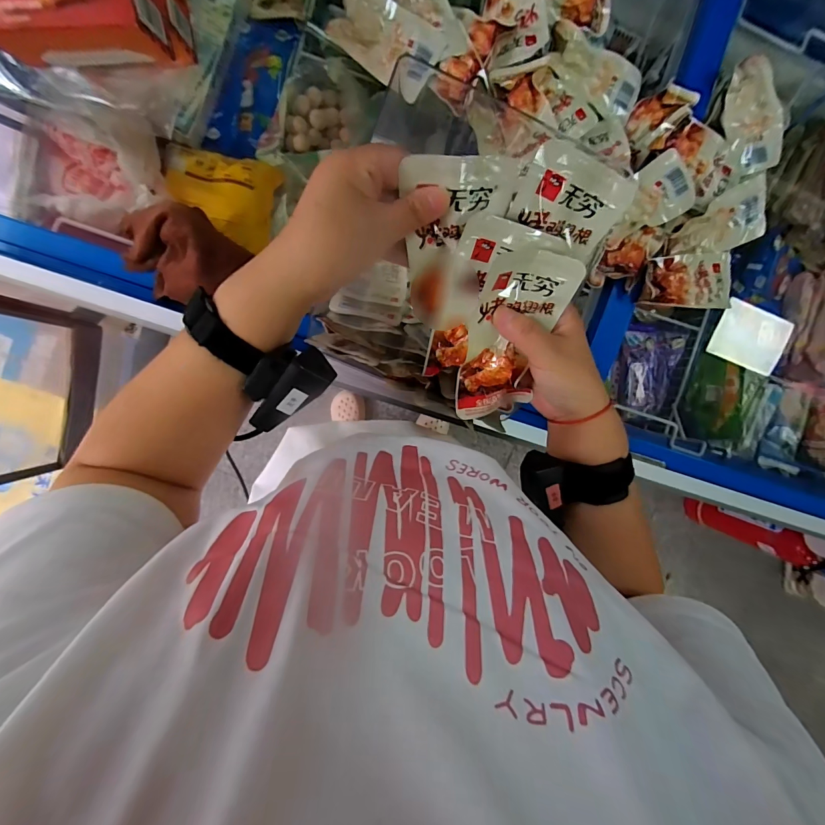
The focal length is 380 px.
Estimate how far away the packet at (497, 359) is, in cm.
31.6
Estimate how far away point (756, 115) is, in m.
0.47
